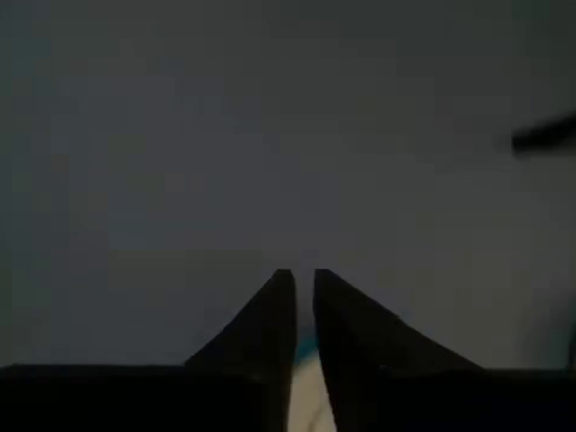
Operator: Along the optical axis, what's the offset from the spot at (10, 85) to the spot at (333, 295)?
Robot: around -0.075 meters
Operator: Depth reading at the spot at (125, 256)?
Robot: around 0.169 meters
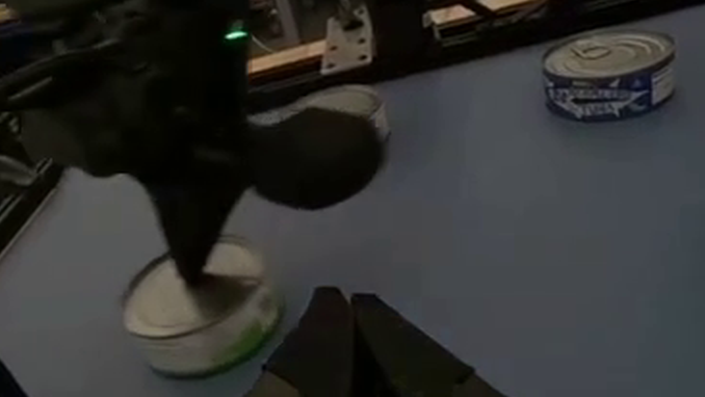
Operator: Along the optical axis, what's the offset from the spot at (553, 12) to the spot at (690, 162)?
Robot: around -0.204 meters
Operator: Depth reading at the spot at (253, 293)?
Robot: around 0.326 meters
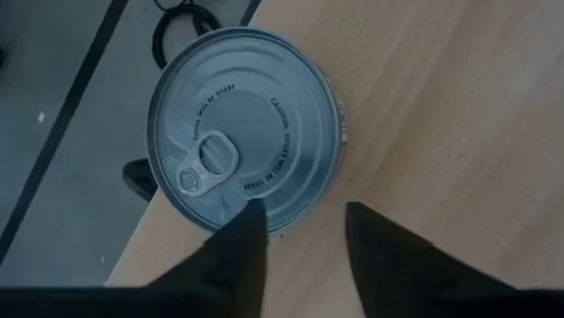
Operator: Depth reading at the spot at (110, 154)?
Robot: around 1.420 meters
